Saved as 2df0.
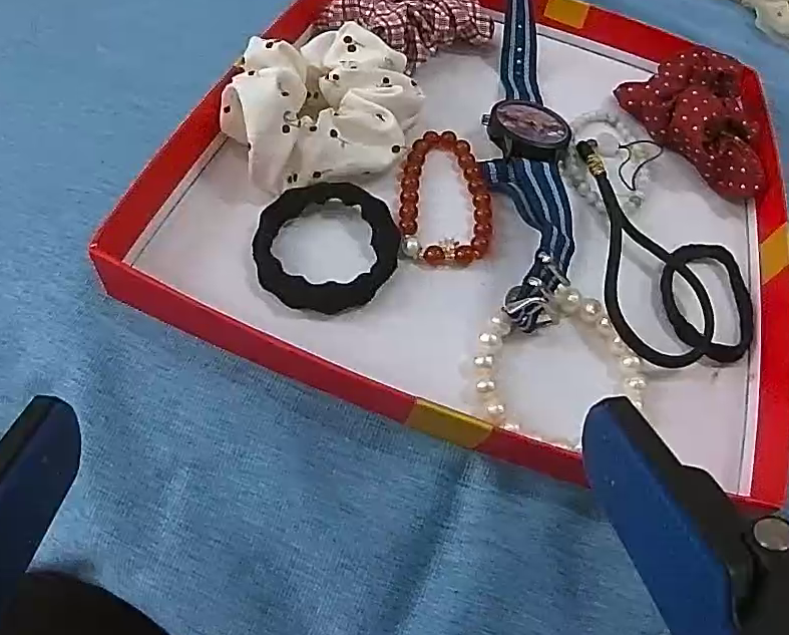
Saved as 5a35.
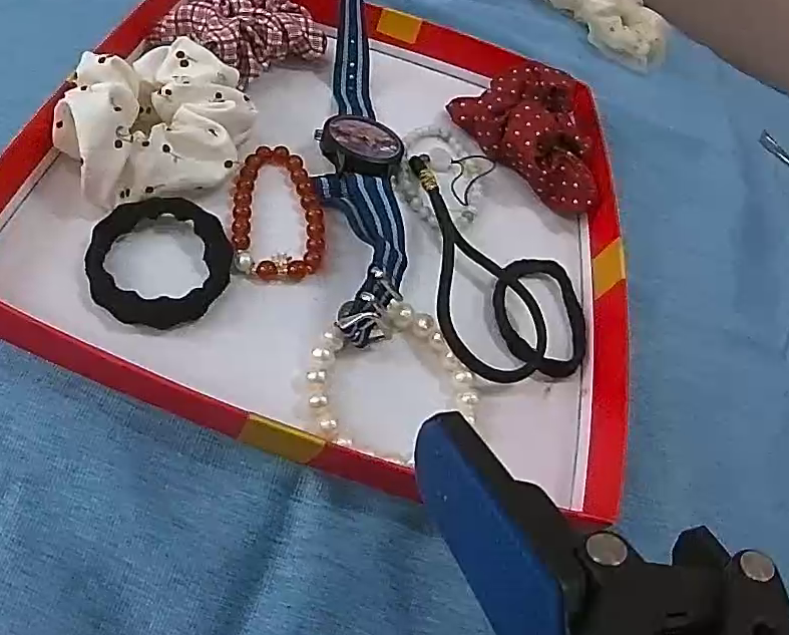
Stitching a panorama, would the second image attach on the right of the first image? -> yes
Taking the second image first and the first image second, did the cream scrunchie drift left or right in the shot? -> right
